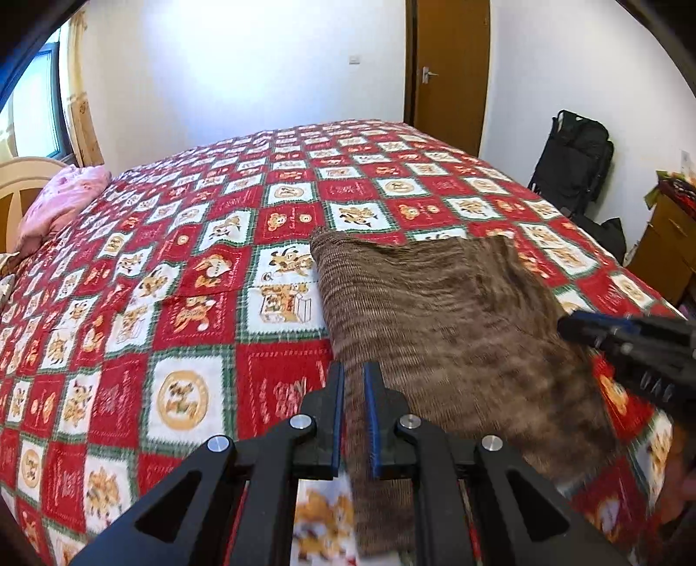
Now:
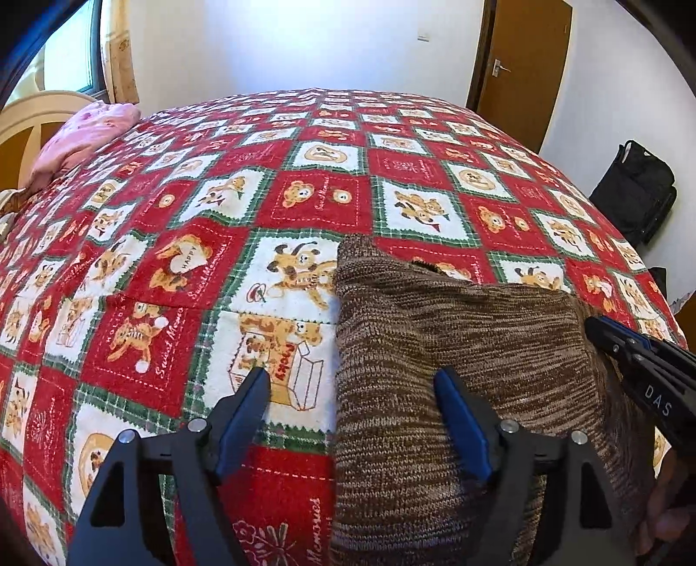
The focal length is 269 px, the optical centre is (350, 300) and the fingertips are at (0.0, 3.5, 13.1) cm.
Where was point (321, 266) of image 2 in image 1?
[300, 258]
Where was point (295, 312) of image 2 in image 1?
[291, 281]
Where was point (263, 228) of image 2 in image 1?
[260, 245]
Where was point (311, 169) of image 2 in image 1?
[281, 204]
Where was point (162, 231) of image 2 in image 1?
[188, 258]
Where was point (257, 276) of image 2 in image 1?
[264, 269]
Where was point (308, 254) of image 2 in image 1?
[291, 253]
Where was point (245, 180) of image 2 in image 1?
[239, 218]
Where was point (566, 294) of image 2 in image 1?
[453, 240]
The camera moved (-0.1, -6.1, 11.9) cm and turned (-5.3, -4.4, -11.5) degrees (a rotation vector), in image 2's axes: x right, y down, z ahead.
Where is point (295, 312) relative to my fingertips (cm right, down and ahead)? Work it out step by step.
Match in image 1: (291, 281)
Lens distortion: small
Without the rotation = (291, 281) rotated by (5.3, 4.4, 11.5) degrees = (319, 247)
Parallax in y = 247 − 312 = -65 px
Pixels from centre = 247 − 300 = -53 px
Depth = (focal length × move down − pixels from centre × move ahead) / parallax = (269 × (-6.1) − (-53) × 11.9) / (-65) = (-1640.9 − (-630.7)) / (-65) = -1010.2 / (-65) = 15.5 cm
Right of the camera = (x − centre x) × depth / focal length = (295 − 350) × 15.5 / 269 = -3.2 cm
Down from the camera = (y − centre y) × depth / focal length = (312 − 300) × 15.5 / 269 = 0.7 cm
Offset = (right, down, depth) − fingertips = (-3.2, 0.7, 15.5) − (0.0, 3.5, 13.1) = (-3.2, -2.8, 2.4) cm
Is that point where the fingertips would close? no
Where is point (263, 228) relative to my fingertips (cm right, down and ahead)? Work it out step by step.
Match in image 1: (260, 245)
Lens distortion: small
Without the rotation = (260, 245) rotated by (5.3, 4.4, 11.5) degrees = (295, 205)
Parallax in x = 295 − 263 = 32 px
Pixels from centre = 295 − 350 = -55 px
Depth = (focal length × move right − pixels from centre × move ahead) / parallax = (269 × (-0.1) − (-55) × 11.9) / 32 = (-26.9 − (-654.5)) / 32 = 627.6 / 32 = 19.6 cm
Right of the camera ≈ -6.8 cm
Down from the camera ≈ -5.6 cm
Offset = (right, down, depth) − fingertips = (-6.8, -5.6, 19.6) − (0.0, 3.5, 13.1) = (-6.8, -9.1, 6.5) cm
Is that point where the fingertips would close? no
